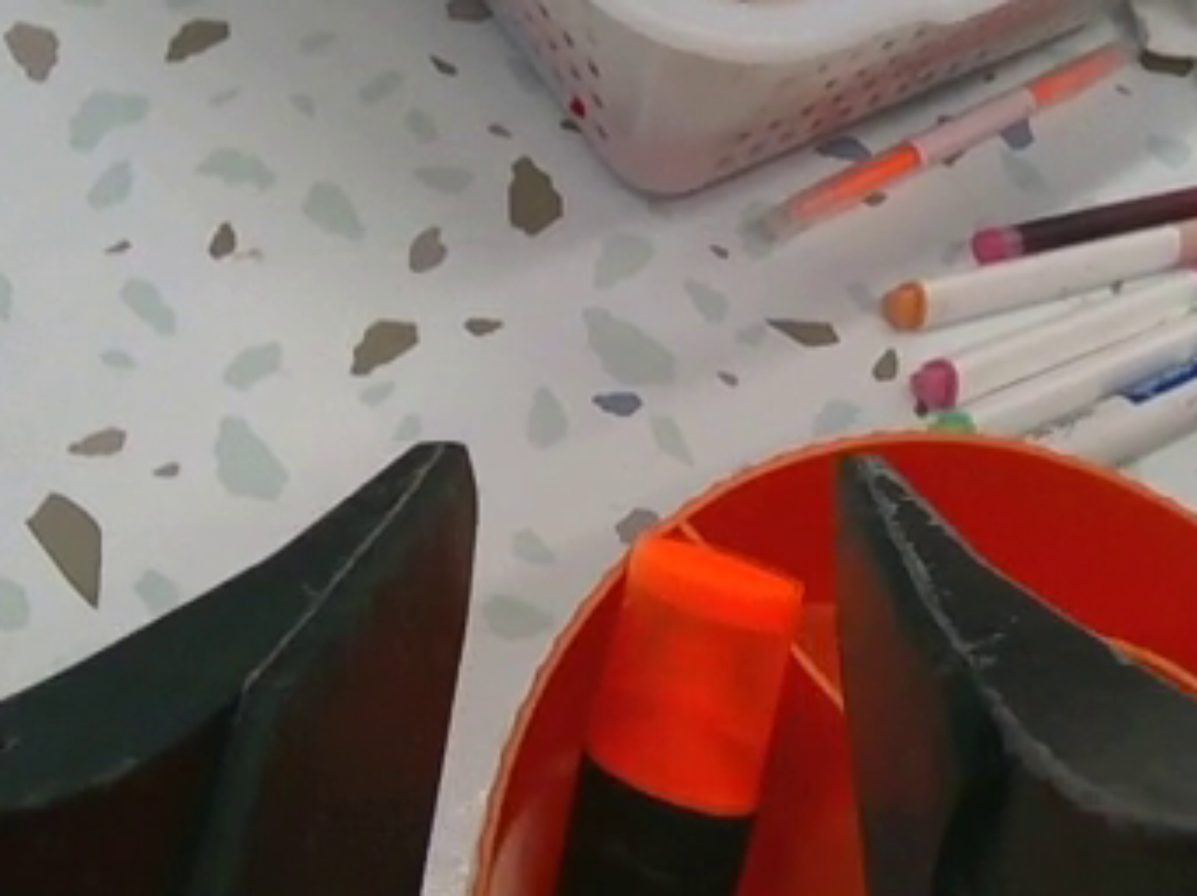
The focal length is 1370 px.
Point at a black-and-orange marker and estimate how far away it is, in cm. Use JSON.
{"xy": [708, 621], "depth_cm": 18.7}
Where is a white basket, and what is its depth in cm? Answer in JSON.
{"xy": [684, 85], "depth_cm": 29.6}
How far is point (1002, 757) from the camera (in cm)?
7.1
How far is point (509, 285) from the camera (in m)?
0.338
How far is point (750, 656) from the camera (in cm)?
18.7
